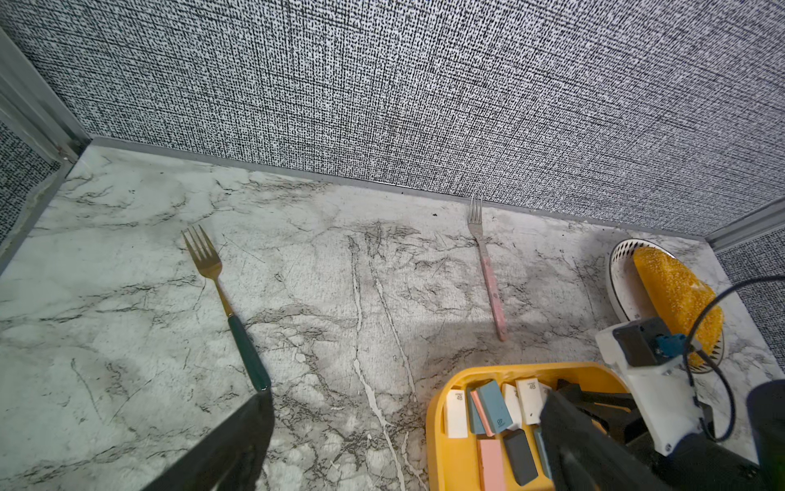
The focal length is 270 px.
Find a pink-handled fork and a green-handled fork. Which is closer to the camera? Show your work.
Pink-handled fork: pixel (475, 205), depth ≈ 44.6 cm
Green-handled fork: pixel (205, 258), depth ≈ 31.1 cm
Depths: 31.1 < 44.6
Closer to the camera: green-handled fork
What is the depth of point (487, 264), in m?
0.400
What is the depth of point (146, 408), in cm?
24.6
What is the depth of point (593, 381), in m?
0.330
